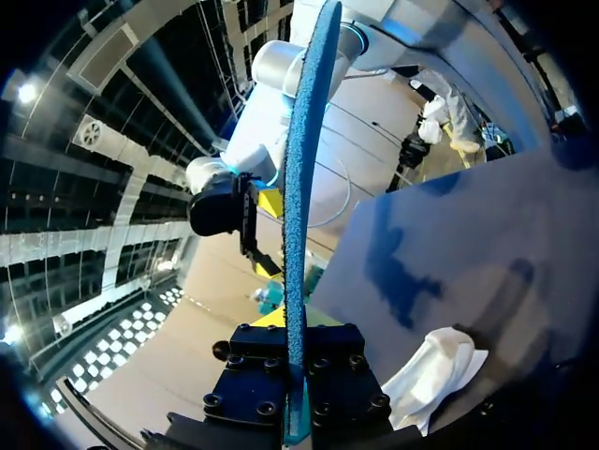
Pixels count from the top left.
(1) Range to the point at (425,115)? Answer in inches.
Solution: 65.3 inches
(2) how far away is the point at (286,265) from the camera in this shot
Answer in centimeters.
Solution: 6.3 centimeters
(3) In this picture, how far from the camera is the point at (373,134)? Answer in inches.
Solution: 83.0 inches
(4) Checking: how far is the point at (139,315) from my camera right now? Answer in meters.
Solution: 4.939 meters
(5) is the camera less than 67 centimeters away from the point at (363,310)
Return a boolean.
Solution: true
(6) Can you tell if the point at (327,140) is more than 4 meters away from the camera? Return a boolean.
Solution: false
